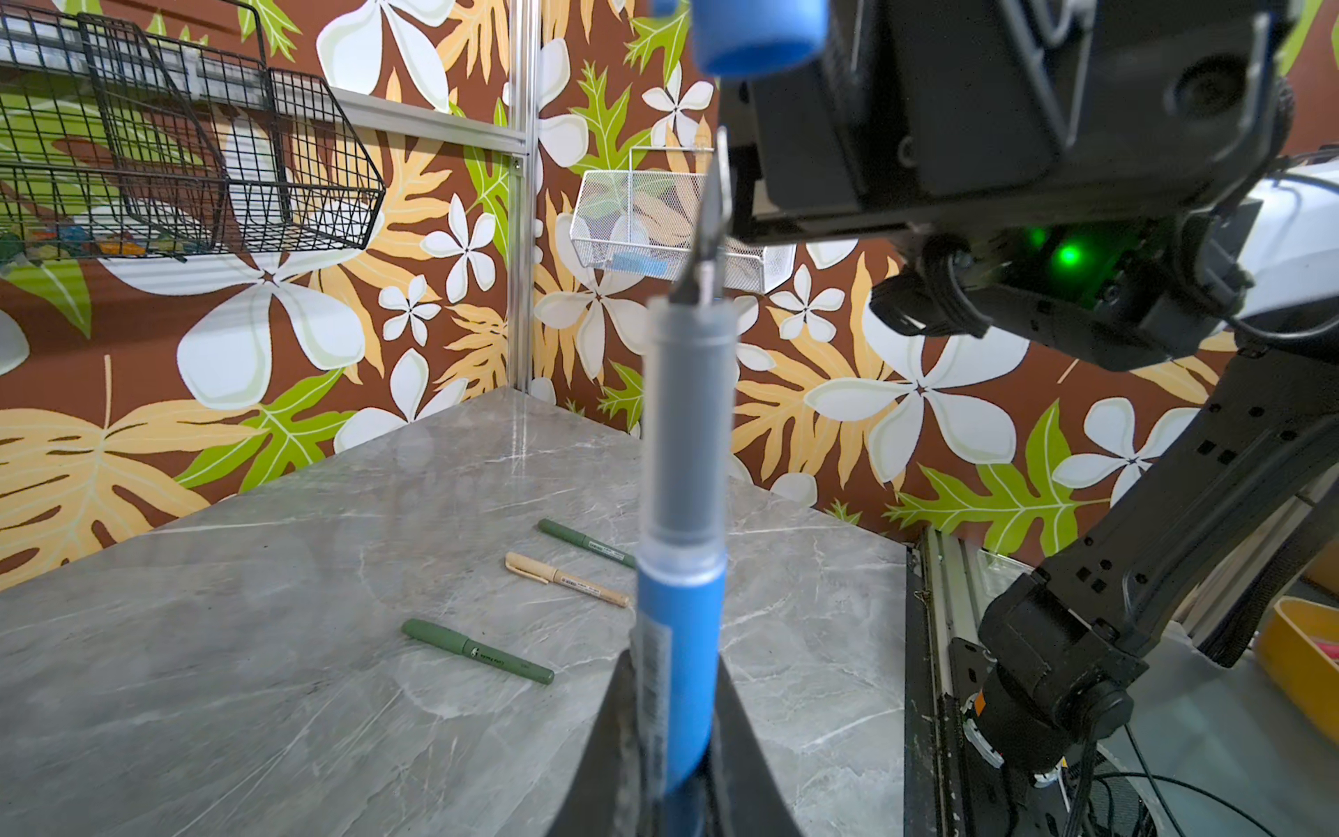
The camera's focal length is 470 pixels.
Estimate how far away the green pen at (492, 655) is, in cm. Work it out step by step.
Physical size ≈ 13.9 cm
Endpoints: (403, 623), (553, 678)
Size in pixels = √((553 - 403)² + (678 - 623)²) = 160 px
Depth = focal length · physical size / size in pixels = 470 · 13.9 / 160 = 40.8 cm
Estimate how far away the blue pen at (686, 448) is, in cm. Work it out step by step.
Physical size ≈ 7.2 cm
Endpoints: (671, 792), (696, 226)
Size in pixels = √((696 - 671)² + (792 - 226)²) = 567 px
Depth = focal length · physical size / size in pixels = 470 · 7.2 / 567 = 6.0 cm
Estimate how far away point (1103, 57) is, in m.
0.07
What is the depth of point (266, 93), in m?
0.42
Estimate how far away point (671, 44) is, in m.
0.62
